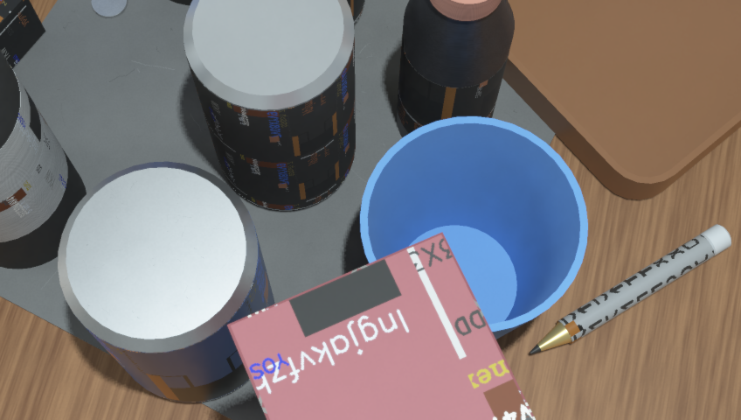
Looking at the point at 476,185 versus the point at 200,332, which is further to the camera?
the point at 476,185

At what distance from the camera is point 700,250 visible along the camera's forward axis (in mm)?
532

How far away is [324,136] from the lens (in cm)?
47.8

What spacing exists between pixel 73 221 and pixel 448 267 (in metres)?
0.17

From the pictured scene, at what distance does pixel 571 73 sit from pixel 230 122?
0.19 metres

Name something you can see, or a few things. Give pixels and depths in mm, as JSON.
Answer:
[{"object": "marker", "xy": [636, 288], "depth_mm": 526}, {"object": "cup", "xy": [482, 212], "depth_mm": 525}]

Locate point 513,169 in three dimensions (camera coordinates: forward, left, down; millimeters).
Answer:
(484, -60, -17)

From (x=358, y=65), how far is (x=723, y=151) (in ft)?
0.60

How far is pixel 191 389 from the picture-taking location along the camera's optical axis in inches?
19.08

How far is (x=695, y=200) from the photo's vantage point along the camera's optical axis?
0.55 metres

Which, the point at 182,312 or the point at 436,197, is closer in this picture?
the point at 182,312

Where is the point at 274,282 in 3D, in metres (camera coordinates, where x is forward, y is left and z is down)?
(0.535, 0.044, 0.033)

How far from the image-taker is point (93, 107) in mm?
564

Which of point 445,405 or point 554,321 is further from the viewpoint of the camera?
point 554,321

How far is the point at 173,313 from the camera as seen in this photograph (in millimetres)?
417

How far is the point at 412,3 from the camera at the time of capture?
468 mm

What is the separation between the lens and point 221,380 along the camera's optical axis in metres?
0.48

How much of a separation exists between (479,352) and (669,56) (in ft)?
0.98
